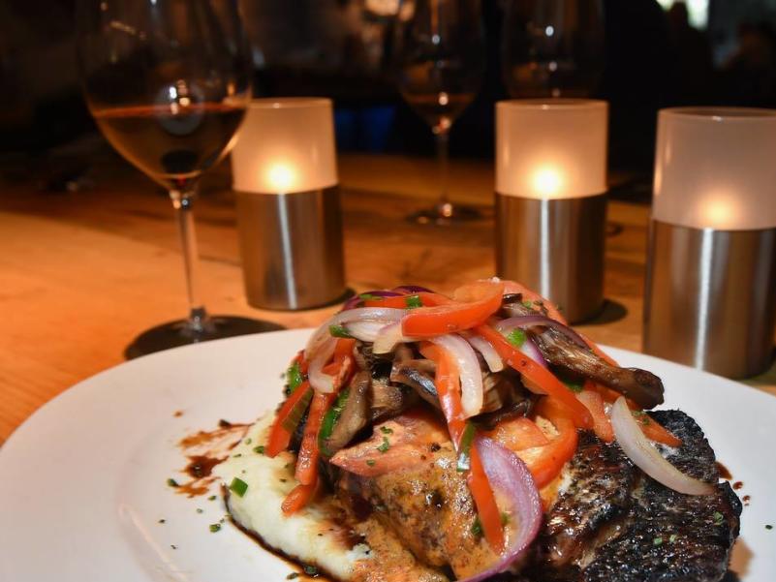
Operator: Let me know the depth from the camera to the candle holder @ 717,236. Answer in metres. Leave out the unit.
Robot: 0.622
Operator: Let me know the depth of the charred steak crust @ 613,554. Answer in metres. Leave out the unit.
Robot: 0.448
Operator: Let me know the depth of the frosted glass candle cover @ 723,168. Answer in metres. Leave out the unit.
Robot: 0.618
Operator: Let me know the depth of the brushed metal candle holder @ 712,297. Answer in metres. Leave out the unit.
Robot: 0.630
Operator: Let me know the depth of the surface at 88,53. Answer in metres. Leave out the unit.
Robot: 0.626
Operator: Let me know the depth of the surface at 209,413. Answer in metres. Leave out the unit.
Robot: 0.565
